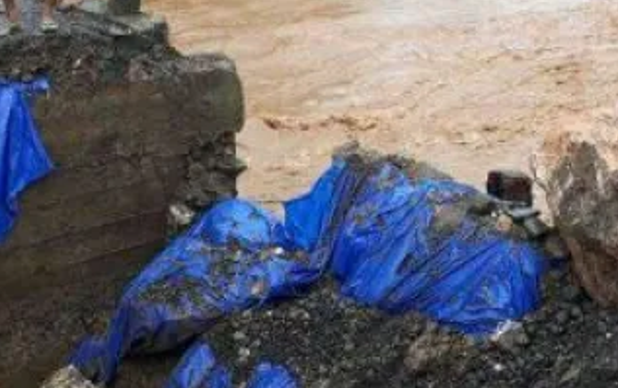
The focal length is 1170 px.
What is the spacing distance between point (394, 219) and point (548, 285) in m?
0.81

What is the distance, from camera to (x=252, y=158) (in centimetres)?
1048

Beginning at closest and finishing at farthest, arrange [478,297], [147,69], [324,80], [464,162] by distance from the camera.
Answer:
[478,297] → [147,69] → [464,162] → [324,80]

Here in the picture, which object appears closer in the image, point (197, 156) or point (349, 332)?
point (349, 332)

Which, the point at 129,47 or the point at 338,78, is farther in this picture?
the point at 338,78

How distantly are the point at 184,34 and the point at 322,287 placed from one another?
32.0 ft

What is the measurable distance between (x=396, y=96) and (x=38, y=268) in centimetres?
649

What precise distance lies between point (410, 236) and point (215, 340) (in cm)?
99

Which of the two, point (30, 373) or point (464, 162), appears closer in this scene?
point (30, 373)

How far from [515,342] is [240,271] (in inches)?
57.7

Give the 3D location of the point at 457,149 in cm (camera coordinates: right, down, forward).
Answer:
(135, -41, 1060)

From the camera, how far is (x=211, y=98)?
6233 millimetres

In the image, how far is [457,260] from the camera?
5.07m

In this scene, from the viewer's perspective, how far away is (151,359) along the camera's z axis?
5613 millimetres

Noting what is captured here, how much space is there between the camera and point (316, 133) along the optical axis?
11.1m

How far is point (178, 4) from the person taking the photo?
16259mm

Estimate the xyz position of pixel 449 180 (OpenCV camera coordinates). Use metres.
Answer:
(0.69, -0.07, 5.75)

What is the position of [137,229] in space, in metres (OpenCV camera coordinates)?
(-0.91, 0.18, 6.28)

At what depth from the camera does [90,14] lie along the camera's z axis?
652 centimetres

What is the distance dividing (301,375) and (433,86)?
7542mm

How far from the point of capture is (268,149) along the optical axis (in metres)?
10.7

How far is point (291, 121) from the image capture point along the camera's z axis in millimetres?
11390

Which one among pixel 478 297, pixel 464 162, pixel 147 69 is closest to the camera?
pixel 478 297
